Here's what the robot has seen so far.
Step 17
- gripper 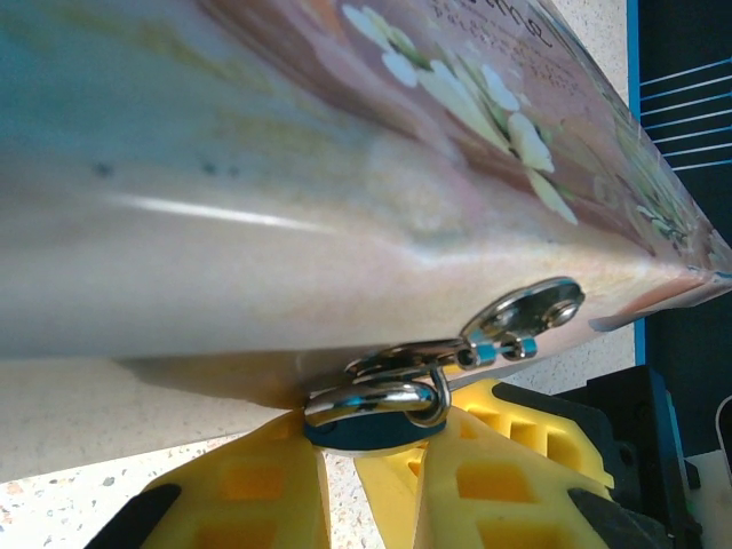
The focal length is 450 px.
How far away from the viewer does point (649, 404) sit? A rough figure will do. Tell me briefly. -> Depth: 143 mm.
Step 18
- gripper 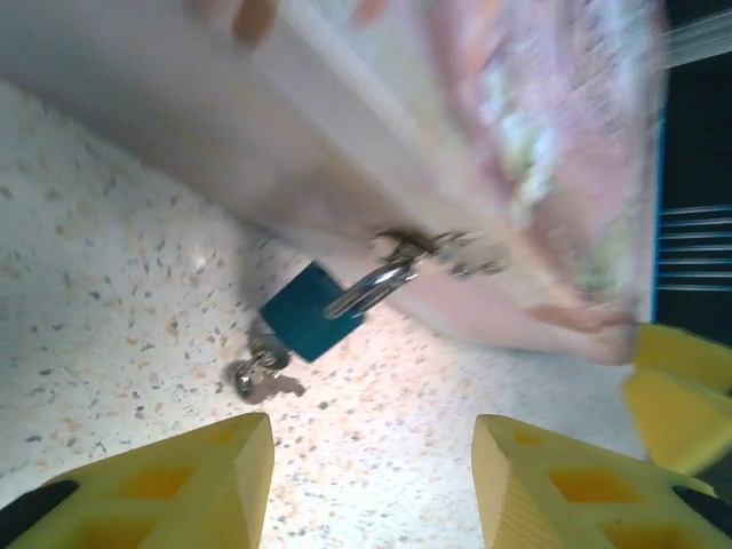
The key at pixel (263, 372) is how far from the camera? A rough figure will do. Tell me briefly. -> The camera is 154 mm from the key at pixel (263, 372).
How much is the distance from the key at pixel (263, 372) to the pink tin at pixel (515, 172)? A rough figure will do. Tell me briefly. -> Approximately 104 mm.
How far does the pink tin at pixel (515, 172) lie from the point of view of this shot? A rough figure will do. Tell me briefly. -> Close to 105 mm.
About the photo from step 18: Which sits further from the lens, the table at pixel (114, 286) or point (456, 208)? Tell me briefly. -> The table at pixel (114, 286) lies farther out.
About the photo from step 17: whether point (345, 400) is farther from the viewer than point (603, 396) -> No.
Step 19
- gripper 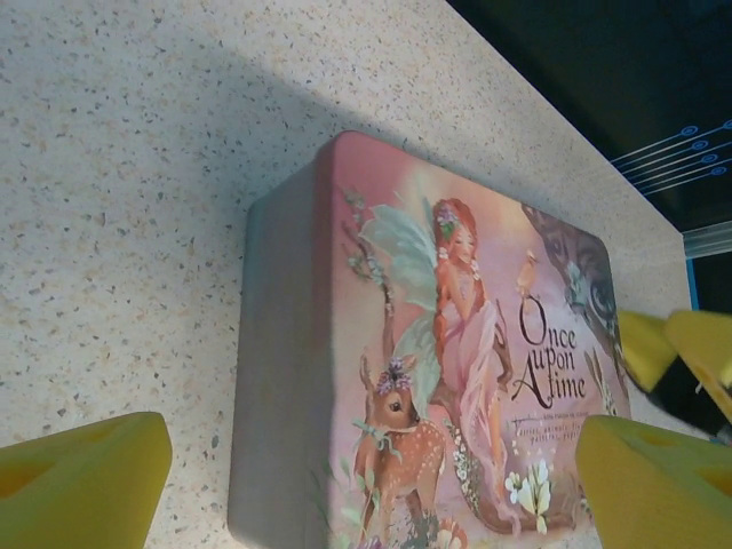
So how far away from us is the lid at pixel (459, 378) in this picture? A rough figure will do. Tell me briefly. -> It's roughly 195 mm from the lens.
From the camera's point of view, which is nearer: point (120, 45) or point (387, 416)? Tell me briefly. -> Point (387, 416) is nearer.
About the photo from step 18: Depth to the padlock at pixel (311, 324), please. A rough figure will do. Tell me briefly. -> Approximately 129 mm.
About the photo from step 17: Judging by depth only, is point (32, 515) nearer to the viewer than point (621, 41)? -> Yes.
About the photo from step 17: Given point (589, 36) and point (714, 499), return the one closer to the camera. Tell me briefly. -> Pretty sure it's point (714, 499).
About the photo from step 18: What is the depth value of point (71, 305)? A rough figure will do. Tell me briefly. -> Point (71, 305) sits about 113 mm away.
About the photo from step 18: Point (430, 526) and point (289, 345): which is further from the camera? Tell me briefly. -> Point (430, 526) is deeper.
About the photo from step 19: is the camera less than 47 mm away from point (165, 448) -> No.
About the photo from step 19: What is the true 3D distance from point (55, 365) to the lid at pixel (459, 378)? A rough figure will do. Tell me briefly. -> roughly 166 mm
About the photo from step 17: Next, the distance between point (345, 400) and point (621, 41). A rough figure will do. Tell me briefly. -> About 582 mm apart.
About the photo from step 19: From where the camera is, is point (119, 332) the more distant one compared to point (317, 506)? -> Yes.
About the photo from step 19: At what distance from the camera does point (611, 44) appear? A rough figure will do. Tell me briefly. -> Looks like 465 mm.
